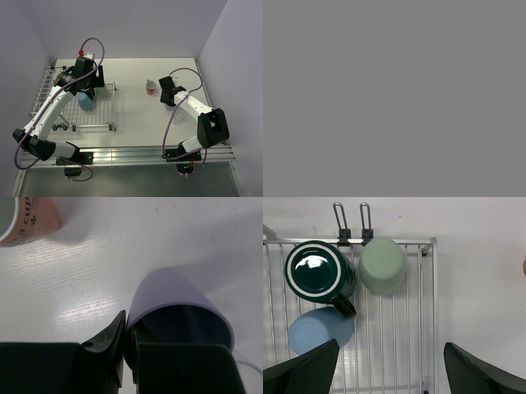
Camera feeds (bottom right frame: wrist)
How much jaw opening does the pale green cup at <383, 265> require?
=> That'd be about 0.061 m.
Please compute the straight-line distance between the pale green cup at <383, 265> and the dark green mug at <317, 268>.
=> I'd say 0.088 m.
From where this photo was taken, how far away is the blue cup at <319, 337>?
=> About 0.249 m.
